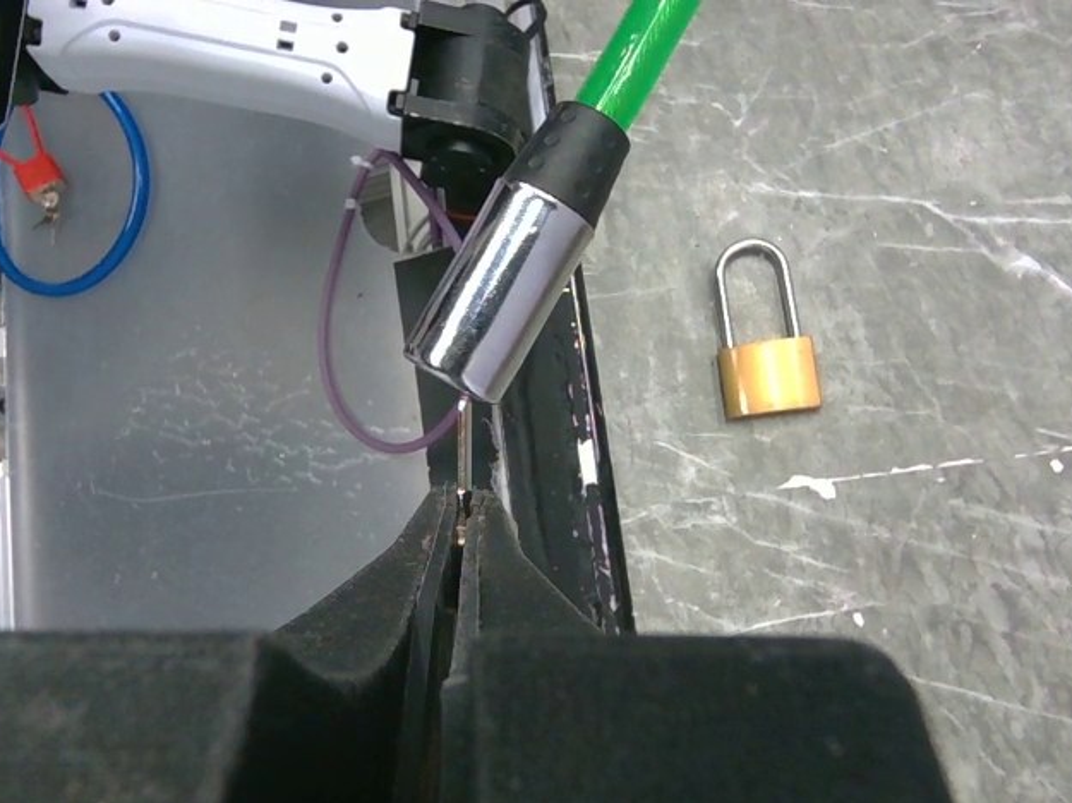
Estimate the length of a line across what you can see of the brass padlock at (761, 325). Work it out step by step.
Real size ~ 11.6 cm
Opposite edges: (749, 238), (774, 412)
Size in pixels = sqrt((774 - 749)**2 + (412 - 238)**2) = 176 px
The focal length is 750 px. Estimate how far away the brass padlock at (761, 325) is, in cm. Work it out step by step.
Distance = focal length * real size / size in pixels = 750 * 11.6 / 176 = 49.4 cm
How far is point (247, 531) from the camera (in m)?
0.56
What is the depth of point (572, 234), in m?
0.14
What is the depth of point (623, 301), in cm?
50.8
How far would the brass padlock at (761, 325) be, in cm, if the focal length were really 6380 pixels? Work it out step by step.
Distance = focal length * real size / size in pixels = 6380 * 11.6 / 176 = 420.5 cm
